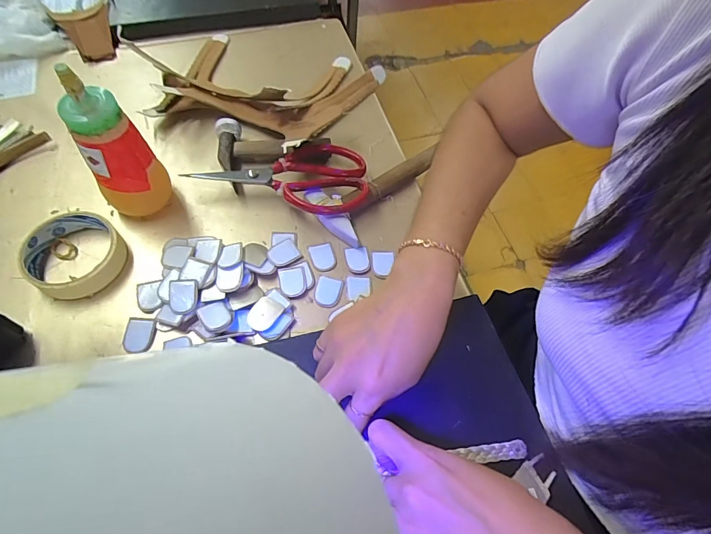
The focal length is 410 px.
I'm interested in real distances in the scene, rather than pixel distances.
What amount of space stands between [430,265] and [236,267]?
7.61 inches

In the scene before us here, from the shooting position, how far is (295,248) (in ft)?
1.408

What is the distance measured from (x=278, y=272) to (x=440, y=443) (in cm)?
22.0

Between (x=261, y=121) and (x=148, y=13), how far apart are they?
0.289 metres

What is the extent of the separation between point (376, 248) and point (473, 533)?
0.278 meters

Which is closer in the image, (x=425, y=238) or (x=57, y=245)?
(x=425, y=238)

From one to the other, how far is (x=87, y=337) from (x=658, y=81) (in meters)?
0.461

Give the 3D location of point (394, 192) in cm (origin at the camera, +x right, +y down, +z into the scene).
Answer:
(4.5, -8.7, 47.4)

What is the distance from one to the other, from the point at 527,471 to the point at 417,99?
153.0 cm

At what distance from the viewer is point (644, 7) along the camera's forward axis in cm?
20.4

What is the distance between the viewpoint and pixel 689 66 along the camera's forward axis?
7.49 inches

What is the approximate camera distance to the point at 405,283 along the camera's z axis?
310 mm

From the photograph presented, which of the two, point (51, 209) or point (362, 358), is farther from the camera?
point (51, 209)

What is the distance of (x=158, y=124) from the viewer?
1.616 ft

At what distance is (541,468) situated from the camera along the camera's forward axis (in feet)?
1.082

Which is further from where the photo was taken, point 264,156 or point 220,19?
point 220,19

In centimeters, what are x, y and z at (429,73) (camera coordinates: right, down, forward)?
(30.5, -79.6, 166.9)

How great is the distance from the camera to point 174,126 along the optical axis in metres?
0.504

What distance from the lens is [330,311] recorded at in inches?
15.84

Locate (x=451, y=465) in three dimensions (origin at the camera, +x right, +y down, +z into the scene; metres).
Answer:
(0.062, 0.127, 0.261)

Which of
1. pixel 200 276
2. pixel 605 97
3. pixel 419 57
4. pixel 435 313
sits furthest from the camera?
pixel 419 57

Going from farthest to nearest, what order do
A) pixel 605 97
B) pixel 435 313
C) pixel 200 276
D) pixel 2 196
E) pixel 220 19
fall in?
pixel 220 19, pixel 2 196, pixel 200 276, pixel 435 313, pixel 605 97

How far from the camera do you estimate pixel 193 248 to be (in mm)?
408
